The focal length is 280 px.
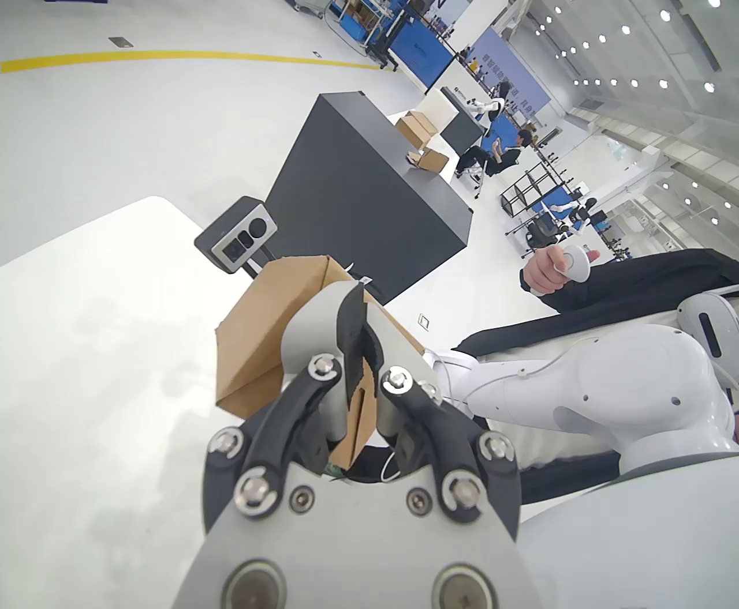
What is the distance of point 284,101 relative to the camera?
2584mm

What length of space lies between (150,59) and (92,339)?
2485mm

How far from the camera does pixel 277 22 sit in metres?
3.48

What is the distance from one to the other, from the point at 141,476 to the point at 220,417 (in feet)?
0.47

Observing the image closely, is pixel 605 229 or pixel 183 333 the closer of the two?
pixel 183 333

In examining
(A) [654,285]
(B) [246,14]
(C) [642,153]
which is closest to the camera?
(A) [654,285]

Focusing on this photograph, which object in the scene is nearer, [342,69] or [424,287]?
[424,287]

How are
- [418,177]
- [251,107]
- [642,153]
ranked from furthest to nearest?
[642,153] > [251,107] > [418,177]

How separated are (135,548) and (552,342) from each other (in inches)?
31.96

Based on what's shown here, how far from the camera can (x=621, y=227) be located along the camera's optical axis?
5.42m

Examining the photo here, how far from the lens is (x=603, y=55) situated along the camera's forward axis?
17.135 feet

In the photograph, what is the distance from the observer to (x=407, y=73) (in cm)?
634.3

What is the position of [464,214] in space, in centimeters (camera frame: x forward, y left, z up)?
(119.2, -45.3, 40.8)

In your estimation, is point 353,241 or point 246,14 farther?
point 246,14

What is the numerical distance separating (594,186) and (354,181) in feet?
23.28

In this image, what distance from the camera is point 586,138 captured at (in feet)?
18.87

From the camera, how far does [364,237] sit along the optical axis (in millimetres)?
1170

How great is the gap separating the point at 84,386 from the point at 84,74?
2.14 meters

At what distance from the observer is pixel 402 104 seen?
5107 millimetres

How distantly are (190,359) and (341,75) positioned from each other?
4.91 m

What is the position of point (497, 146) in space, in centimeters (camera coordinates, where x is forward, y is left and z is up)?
(431.3, -219.9, 260.3)

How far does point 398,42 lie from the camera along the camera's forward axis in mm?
5882

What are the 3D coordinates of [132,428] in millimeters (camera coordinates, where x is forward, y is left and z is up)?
(426, 371, -195)
